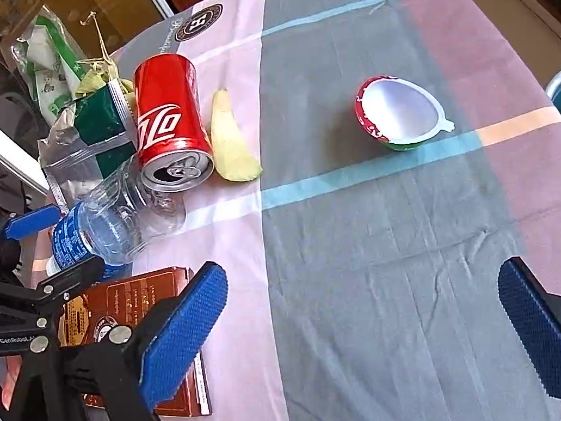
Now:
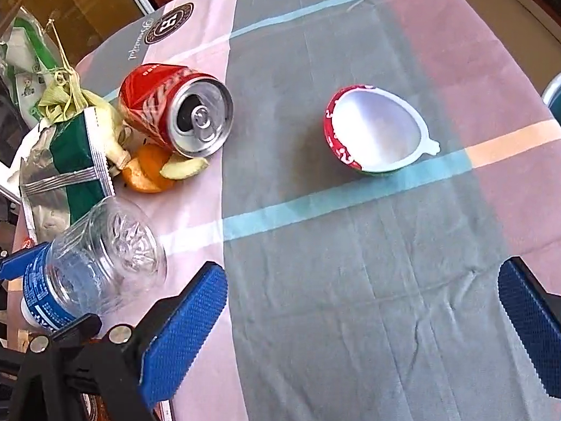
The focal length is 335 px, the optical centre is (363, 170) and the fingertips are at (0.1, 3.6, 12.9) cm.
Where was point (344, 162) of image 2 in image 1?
[374, 136]
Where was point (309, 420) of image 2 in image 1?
[337, 366]
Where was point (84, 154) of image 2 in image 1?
[113, 121]
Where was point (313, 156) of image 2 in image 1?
[343, 136]
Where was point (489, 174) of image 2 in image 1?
[497, 150]
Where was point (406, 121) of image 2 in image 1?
[425, 105]
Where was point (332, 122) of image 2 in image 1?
[362, 105]
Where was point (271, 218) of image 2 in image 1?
[306, 189]
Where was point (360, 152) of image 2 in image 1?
[387, 128]
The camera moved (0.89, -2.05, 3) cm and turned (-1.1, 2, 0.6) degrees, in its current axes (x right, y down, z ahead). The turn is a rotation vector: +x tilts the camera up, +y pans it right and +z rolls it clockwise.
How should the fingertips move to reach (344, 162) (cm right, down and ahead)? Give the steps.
In image 1: (374, 136)
Lens distortion: small
Corrected for the turn = (374, 136) rotated by (1.1, -2, -0.6) degrees = (362, 129)
Parallax in y = 129 - 162 = -33 px
Pixels from centre = 129 - 170 = -41 px
Depth = (focal length · move down - pixels from centre · move ahead) / parallax = (335 · (-2.05) - (-41) · 3) / (-33) = (-686.75 - (-123)) / (-33) = -563.75 / (-33) = 17.1 cm
Right of the camera = (x - centre x) · depth / focal length = (344 - 363) · 17.1 / 335 = -1.0 cm
Down from the camera = (y - centre y) · depth / focal length = (162 - 170) · 17.1 / 335 = -0.4 cm
From the fingertips = (right, down, depth) - fingertips = (-1.0, -0.4, 17.1) - (0.1, 3.6, 12.9) = (-1.1, -4.0, 4.2) cm
Would the fingertips close on that exact spot? no
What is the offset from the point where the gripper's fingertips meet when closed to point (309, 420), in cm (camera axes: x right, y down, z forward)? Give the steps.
In image 1: (337, 366)
Lens distortion: too large to triangulate
Depth by eye ≈ 13.4 cm
Right of the camera ≈ -2.8 cm
Down from the camera ≈ 12.7 cm
From the fingertips = (right, down, depth) - fingertips = (-2.8, 12.7, 13.4) - (0.1, 3.6, 12.9) = (-2.9, 9.1, 0.5) cm
Would the fingertips close on that exact spot? no
